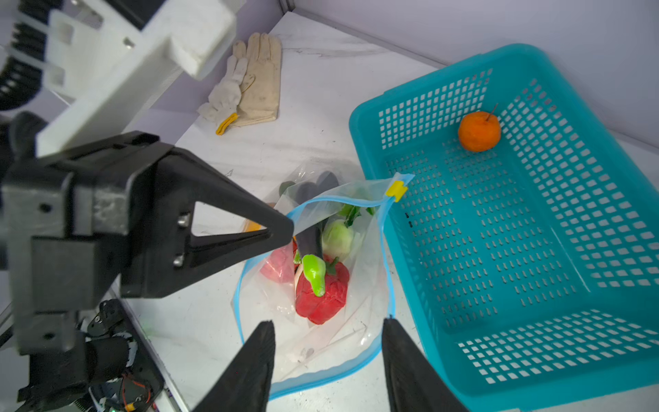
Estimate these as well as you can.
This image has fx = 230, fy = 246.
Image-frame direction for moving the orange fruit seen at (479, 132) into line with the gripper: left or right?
left

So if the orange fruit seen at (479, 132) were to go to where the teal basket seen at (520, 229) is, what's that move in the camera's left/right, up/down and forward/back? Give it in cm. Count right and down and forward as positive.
(+5.0, +13.6, -1.5)

